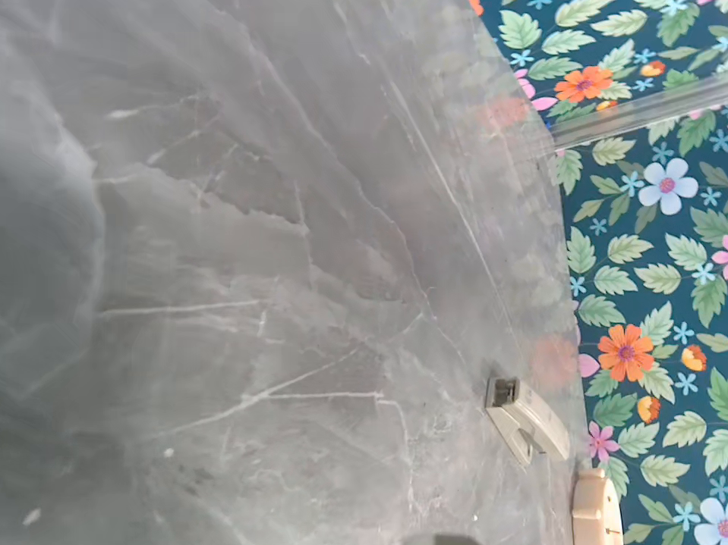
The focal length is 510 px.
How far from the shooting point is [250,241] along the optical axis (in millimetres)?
231

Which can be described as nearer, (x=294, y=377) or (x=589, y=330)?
(x=294, y=377)

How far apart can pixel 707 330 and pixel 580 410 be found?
235 mm

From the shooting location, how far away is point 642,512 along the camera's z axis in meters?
0.711

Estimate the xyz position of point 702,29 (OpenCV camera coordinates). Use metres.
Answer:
(0.458, -0.310, 0.627)

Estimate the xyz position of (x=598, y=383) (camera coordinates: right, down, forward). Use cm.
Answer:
(39.0, 17.4, 78.2)

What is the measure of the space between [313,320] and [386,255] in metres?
0.080

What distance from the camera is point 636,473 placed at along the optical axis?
72.6 cm

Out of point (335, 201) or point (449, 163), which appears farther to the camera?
point (449, 163)

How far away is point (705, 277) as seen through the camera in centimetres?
70.7

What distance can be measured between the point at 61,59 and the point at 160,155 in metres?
0.037

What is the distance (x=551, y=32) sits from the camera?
64.2 cm

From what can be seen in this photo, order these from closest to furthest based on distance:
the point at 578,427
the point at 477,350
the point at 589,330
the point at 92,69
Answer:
the point at 92,69, the point at 477,350, the point at 578,427, the point at 589,330

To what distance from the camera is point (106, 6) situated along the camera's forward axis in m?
0.198

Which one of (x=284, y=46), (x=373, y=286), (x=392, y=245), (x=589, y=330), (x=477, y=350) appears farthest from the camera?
(x=589, y=330)

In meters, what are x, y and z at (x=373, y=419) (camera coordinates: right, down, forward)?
(0.007, 0.076, 0.281)

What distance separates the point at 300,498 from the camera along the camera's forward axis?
0.746 feet

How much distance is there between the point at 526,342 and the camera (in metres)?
0.531

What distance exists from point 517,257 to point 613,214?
36.9cm

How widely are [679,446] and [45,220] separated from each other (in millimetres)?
821

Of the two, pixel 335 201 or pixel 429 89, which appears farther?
pixel 429 89

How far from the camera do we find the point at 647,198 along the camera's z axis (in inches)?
30.63

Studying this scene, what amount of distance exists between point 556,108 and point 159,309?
772 mm
